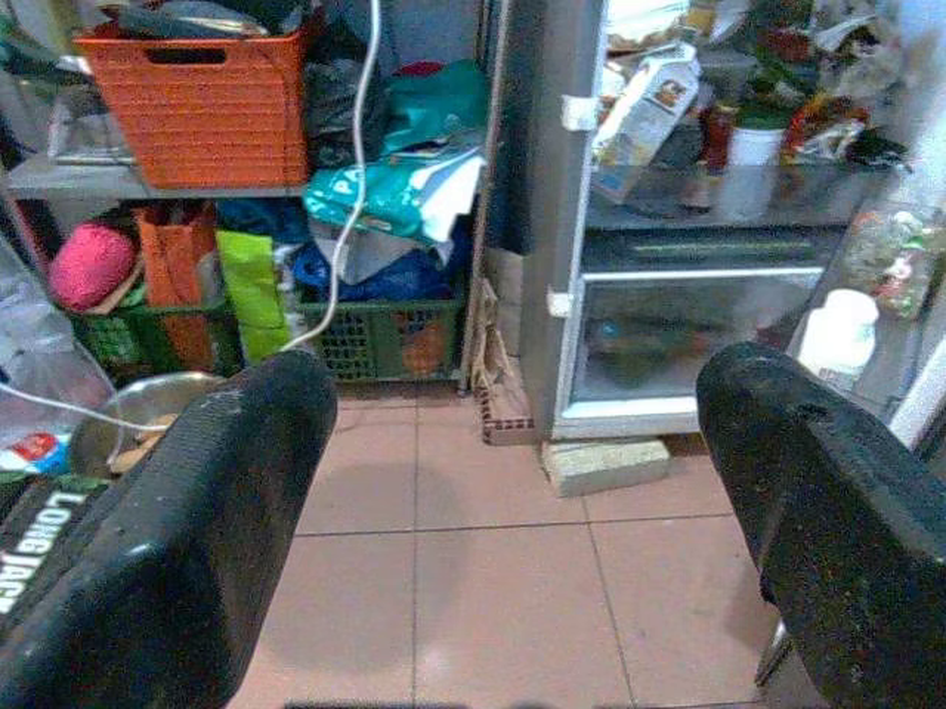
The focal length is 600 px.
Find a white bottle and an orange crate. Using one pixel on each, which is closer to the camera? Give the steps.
White bottle: pixel (835, 358), depth ≈ 59.3 cm
Orange crate: pixel (209, 110), depth ≈ 77.7 cm
Comparison: 59.3 < 77.7
Closer: white bottle
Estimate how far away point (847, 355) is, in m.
0.588
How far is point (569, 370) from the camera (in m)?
0.899
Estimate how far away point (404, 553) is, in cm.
89.6
